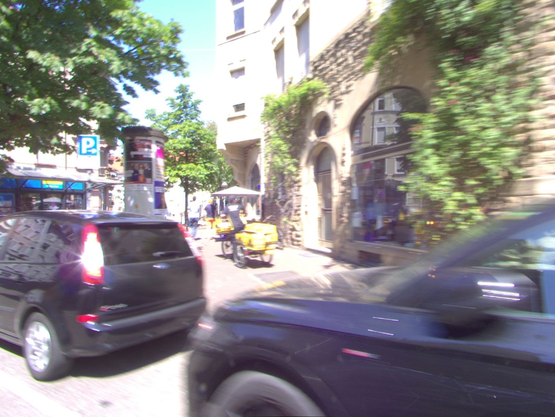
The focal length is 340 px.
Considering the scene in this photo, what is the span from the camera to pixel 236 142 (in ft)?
51.9

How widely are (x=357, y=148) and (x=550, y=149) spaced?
4.96m

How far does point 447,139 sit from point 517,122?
891 millimetres

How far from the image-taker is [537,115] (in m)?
4.55

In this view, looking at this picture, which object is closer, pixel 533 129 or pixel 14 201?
pixel 533 129

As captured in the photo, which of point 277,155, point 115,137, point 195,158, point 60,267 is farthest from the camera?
point 195,158

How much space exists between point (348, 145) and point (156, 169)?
6.80m

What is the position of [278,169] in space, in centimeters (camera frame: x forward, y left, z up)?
(1148, -6, 126)

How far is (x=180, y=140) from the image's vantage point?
22228 millimetres

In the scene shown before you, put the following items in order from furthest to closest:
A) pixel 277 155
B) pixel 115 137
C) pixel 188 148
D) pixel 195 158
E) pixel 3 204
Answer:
pixel 195 158 → pixel 188 148 → pixel 3 204 → pixel 277 155 → pixel 115 137

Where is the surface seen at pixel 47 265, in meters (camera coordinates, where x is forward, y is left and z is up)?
(3.32, 2.18, -0.52)

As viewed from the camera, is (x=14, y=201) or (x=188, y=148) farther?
(x=188, y=148)

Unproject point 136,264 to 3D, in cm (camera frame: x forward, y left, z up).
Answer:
(347, 141, -55)

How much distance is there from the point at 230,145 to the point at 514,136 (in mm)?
13130

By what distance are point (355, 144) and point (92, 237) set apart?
23.5 ft

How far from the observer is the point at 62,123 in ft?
26.7

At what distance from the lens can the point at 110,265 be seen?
3.30m

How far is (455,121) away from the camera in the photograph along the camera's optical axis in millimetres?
5089

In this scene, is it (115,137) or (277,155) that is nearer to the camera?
(115,137)

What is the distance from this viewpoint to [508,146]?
4748 mm

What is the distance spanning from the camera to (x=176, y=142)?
884 inches

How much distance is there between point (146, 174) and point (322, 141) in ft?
19.9

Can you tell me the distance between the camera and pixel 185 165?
72.8 feet
